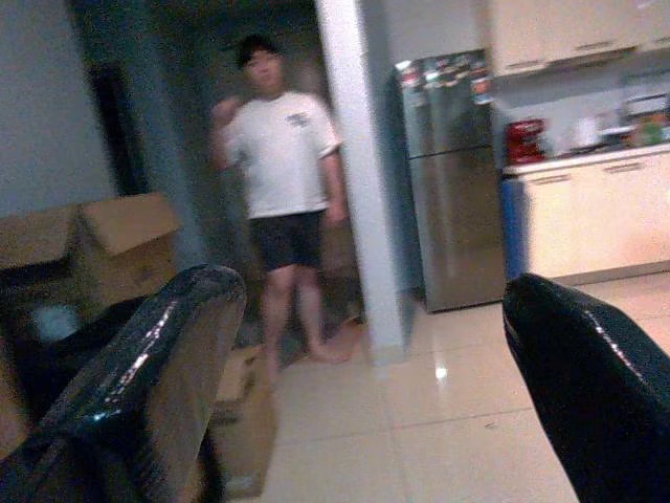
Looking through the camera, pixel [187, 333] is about 0.07 meters away.
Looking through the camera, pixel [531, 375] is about 0.09 meters away.
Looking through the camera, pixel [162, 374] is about 0.06 meters away.
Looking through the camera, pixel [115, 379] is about 0.06 meters away.
